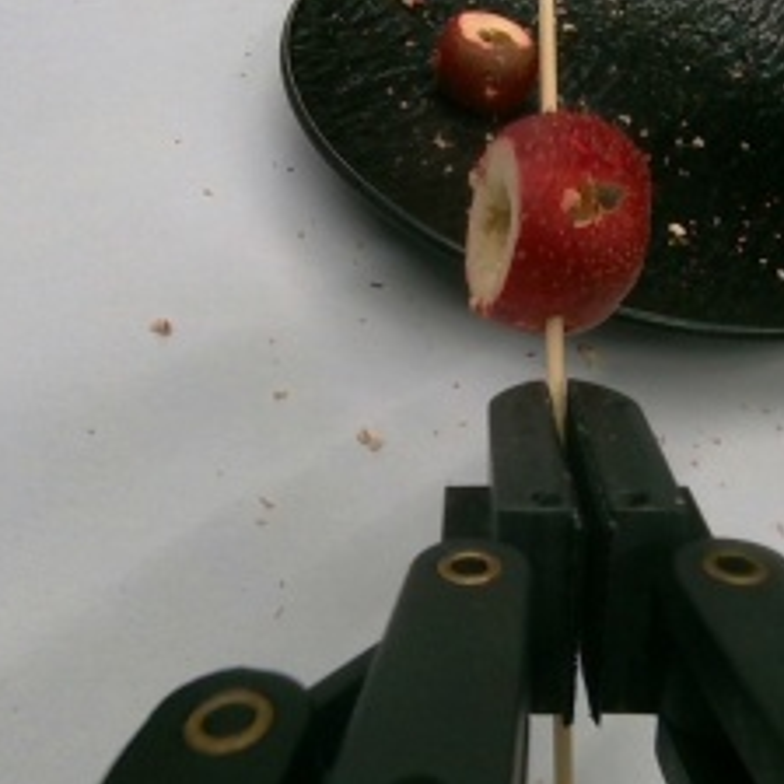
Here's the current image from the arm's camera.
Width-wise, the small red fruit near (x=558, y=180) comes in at 2.3 centimeters.
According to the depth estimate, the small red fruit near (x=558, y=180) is 8.5 centimeters from the camera.
